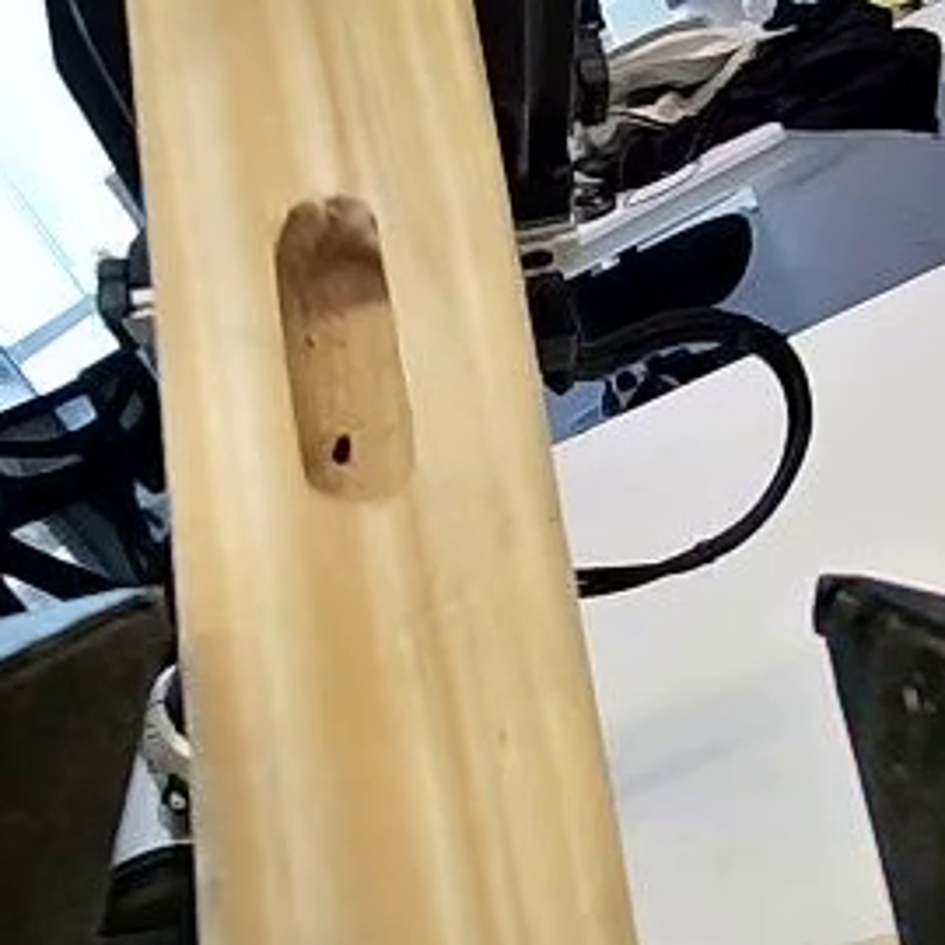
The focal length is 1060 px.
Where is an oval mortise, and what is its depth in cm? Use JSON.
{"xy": [344, 337], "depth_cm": 11.0}
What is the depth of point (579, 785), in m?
0.09
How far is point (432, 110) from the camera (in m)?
0.11
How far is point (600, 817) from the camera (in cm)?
9.5
